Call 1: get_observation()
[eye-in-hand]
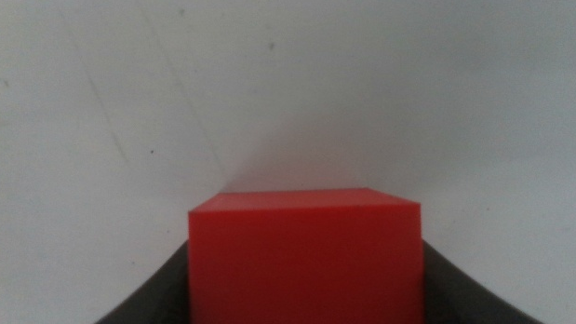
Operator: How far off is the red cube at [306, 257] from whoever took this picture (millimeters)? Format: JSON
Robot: {"result_mm": 94}
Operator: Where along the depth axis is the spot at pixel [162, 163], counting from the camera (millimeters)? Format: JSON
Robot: {"result_mm": 140}
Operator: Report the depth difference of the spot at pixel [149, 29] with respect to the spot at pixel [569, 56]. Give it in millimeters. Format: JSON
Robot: {"result_mm": -21}
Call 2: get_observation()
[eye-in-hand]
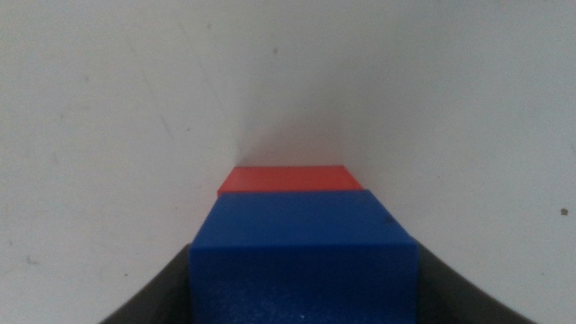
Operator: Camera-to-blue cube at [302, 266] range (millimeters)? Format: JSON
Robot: {"result_mm": 98}
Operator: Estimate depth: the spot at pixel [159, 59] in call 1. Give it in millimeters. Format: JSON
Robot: {"result_mm": 139}
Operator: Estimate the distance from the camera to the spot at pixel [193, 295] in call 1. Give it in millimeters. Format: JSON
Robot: {"result_mm": 93}
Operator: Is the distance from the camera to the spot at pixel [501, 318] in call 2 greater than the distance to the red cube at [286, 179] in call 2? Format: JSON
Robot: {"result": false}
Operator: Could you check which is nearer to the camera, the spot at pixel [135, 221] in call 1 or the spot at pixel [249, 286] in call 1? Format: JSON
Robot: {"result": "spot at pixel [249, 286] in call 1"}
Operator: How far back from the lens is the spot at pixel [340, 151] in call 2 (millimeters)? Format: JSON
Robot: {"result_mm": 193}
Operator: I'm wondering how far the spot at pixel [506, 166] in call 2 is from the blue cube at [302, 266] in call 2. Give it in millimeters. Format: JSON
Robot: {"result_mm": 139}
